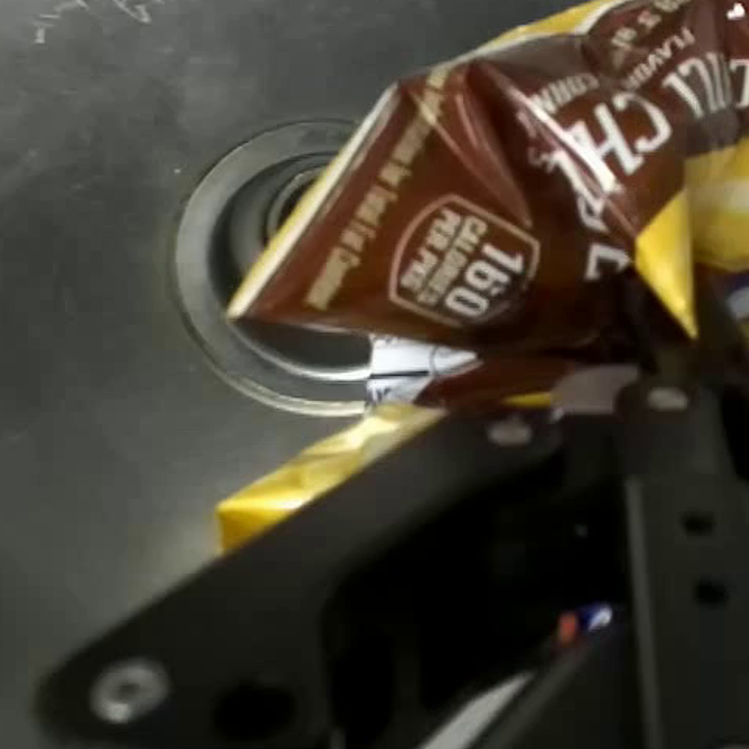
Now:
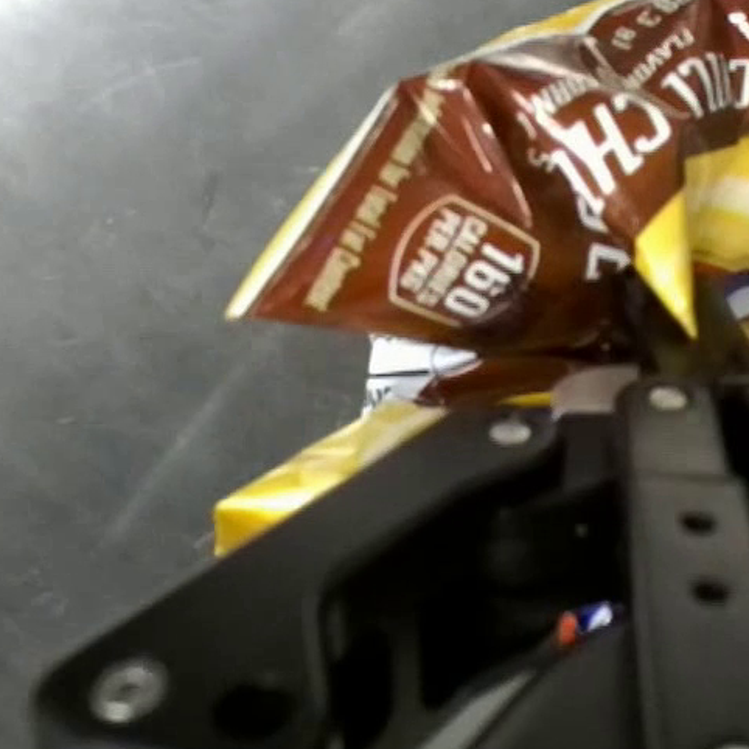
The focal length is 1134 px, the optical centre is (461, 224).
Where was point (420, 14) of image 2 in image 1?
out of view
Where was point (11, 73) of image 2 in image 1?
out of view
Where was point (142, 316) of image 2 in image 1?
out of view
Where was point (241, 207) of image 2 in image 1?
out of view
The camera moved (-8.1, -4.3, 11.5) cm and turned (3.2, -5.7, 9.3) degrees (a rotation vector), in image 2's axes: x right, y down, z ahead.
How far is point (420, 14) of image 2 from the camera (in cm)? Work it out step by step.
Match in image 1: out of view, so can't triangulate
Depth by eye ≈ 23.9 cm
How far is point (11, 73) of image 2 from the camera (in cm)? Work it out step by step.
Match in image 1: out of view, so can't triangulate
Depth by eye ≈ 23.9 cm
